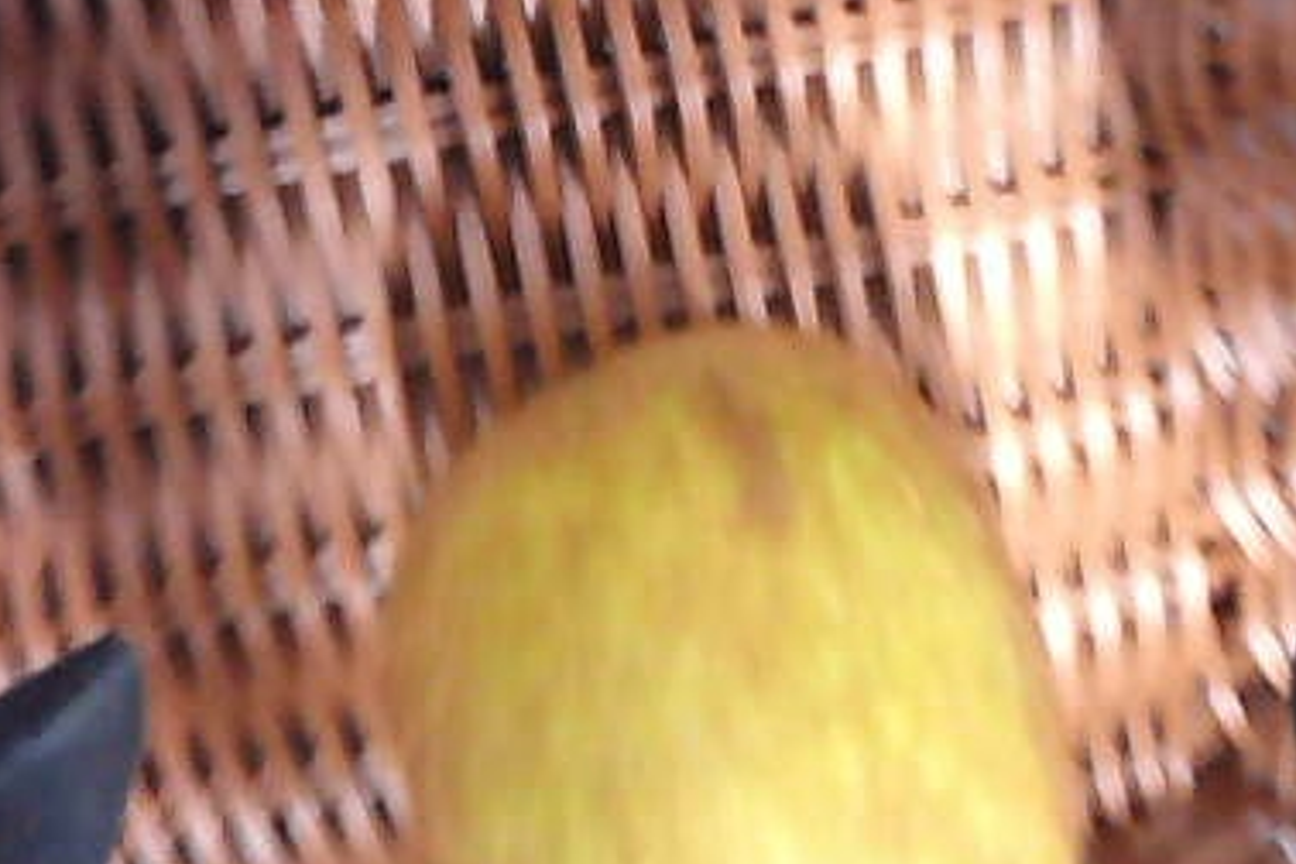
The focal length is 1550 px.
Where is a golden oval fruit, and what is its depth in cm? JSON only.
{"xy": [735, 725], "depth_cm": 11.9}
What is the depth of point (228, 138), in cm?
15.5
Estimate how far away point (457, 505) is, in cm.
12.8
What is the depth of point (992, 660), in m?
0.13
